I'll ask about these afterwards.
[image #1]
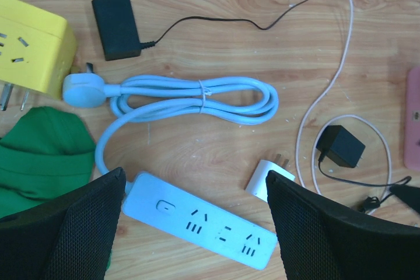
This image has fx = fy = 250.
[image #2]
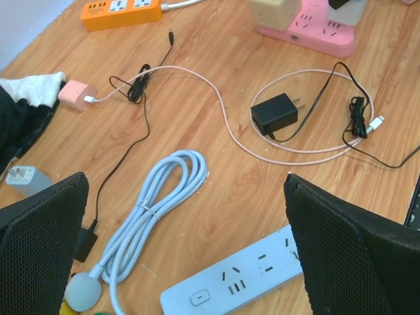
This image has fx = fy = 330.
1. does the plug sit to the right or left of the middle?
right
